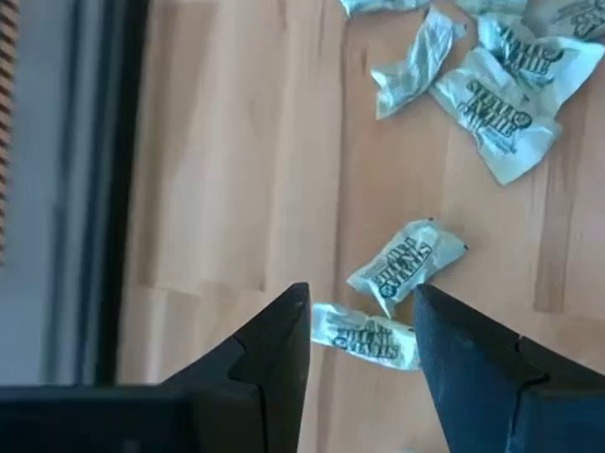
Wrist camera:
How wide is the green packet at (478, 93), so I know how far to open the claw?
2.7 cm

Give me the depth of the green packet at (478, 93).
17.9 cm

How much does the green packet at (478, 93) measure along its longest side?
5.5 cm

